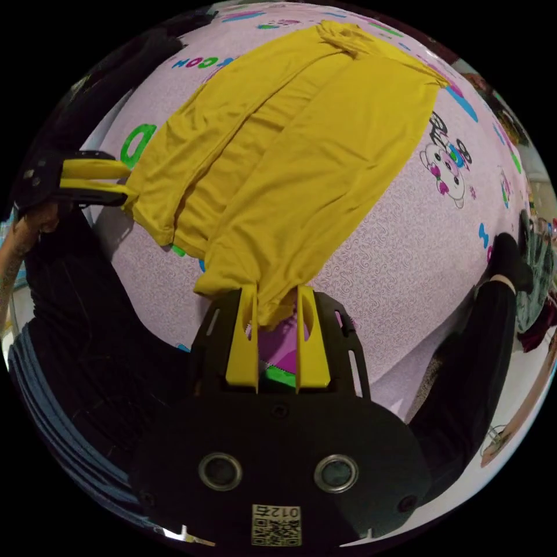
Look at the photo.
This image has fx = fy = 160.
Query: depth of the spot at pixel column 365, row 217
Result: approx. 14.7 centimetres
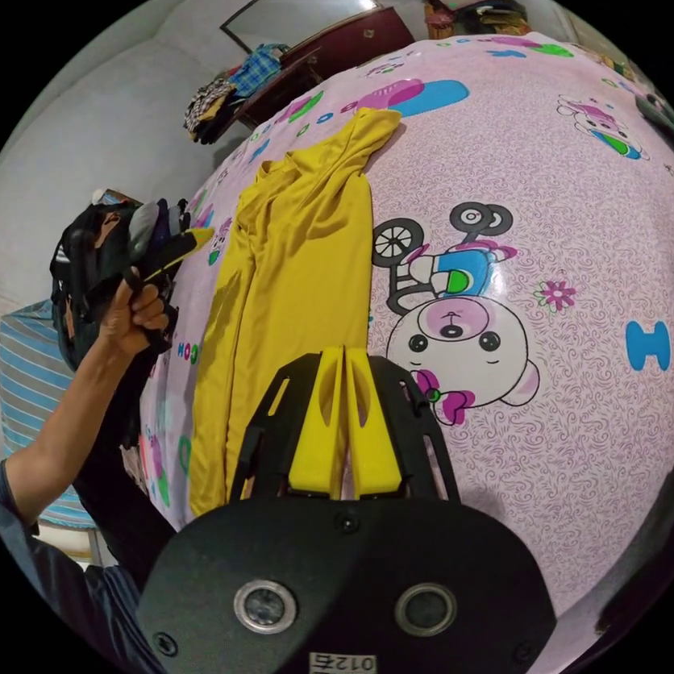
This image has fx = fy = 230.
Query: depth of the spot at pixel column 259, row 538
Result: approx. 3.8 centimetres
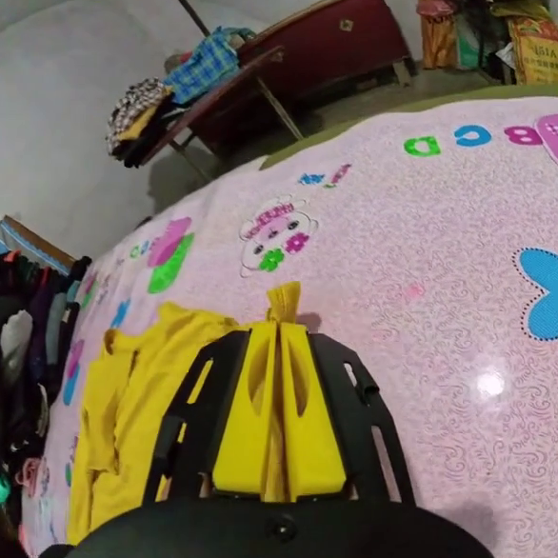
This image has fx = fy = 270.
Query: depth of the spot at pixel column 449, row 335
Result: approx. 14.3 centimetres
